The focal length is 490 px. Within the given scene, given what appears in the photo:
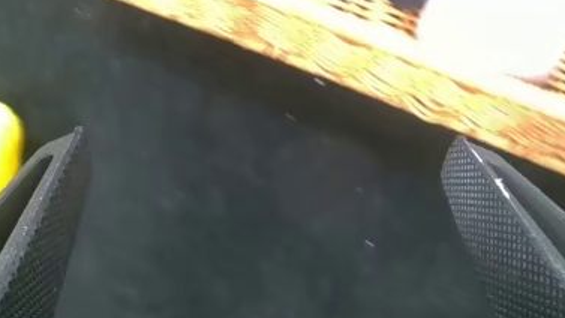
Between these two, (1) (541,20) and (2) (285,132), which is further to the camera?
(2) (285,132)

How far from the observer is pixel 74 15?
0.267 meters

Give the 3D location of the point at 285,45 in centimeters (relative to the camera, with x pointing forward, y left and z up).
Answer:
(25.2, -0.1, 5.8)

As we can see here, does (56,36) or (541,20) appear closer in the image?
(541,20)

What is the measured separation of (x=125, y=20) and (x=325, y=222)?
0.157m

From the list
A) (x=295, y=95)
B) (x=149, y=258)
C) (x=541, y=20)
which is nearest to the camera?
(x=541, y=20)

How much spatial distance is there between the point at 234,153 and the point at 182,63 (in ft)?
0.191

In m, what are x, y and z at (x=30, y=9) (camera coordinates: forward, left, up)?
(0.265, 0.144, 0.085)

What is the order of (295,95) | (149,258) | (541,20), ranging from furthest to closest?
(295,95)
(149,258)
(541,20)

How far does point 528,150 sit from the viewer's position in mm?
260

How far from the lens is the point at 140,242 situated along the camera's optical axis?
248 millimetres

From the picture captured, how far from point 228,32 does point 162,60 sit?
0.040 metres

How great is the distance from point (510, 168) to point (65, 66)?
9.14 inches

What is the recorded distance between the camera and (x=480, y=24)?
227mm

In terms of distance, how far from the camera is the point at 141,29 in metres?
0.268

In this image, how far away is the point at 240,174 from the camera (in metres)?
0.258

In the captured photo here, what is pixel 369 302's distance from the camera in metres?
0.251

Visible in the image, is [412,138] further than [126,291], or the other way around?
[412,138]

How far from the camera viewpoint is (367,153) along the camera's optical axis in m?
0.265

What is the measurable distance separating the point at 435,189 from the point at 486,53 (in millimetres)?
74

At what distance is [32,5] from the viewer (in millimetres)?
266

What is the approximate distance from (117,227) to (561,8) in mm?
232

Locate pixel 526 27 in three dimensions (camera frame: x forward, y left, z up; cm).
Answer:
(22.6, -10.6, 5.7)
